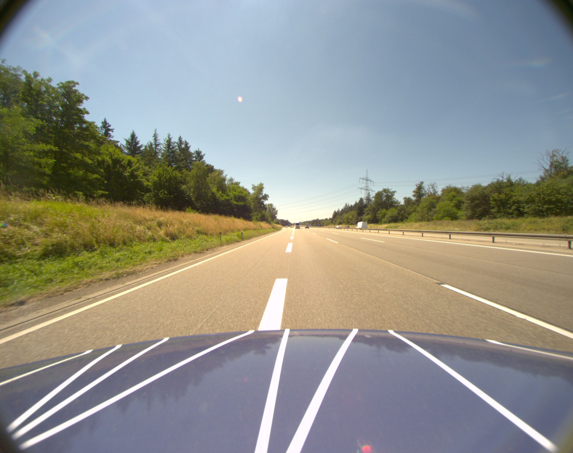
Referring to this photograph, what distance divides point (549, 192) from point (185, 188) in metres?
72.9

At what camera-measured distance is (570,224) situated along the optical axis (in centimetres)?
2650

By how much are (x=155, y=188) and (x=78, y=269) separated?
1388 inches

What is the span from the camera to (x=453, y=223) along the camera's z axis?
4669 cm

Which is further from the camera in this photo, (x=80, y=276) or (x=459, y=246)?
(x=459, y=246)

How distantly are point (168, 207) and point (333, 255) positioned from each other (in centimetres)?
3681

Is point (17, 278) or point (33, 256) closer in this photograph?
point (17, 278)

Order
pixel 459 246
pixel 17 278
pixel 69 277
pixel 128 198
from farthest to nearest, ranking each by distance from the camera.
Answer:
1. pixel 128 198
2. pixel 459 246
3. pixel 69 277
4. pixel 17 278

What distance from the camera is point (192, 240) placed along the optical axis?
14.5m

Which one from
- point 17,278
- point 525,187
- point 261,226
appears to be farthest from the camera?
point 525,187

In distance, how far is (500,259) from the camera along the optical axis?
8297 mm

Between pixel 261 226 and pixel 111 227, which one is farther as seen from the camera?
pixel 261 226

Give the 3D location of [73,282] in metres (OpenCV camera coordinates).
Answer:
(-5.89, 1.48, 5.53)

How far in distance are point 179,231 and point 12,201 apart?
7191 millimetres

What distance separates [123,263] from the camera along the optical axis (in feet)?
25.1

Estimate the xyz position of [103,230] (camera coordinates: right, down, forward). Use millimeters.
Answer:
(-7621, 62, 8338)

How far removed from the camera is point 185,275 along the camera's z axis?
7011mm

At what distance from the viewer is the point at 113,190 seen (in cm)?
2754

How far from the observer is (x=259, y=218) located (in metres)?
70.4

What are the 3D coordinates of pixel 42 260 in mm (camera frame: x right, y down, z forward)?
(-7262, 920, 5954)

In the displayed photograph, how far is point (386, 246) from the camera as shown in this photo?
13.4 meters

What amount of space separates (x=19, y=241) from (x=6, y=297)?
2.46m

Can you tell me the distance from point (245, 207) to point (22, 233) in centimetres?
4367
